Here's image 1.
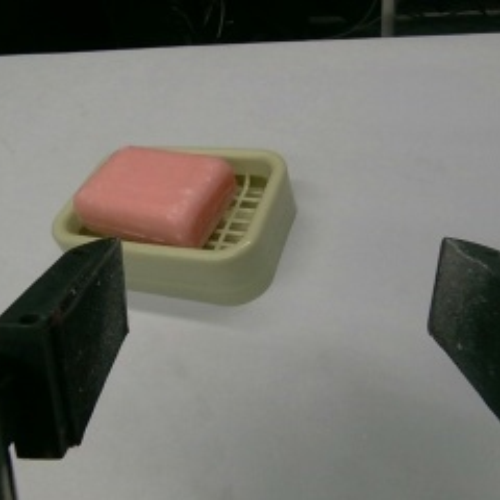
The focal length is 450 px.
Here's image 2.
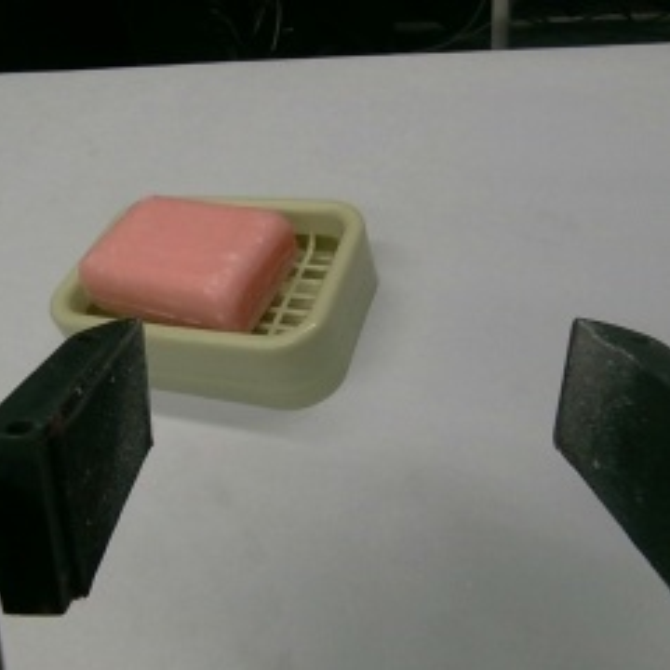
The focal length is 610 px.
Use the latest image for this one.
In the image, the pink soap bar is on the left.
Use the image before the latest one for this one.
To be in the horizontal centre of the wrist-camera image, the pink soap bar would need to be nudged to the right.
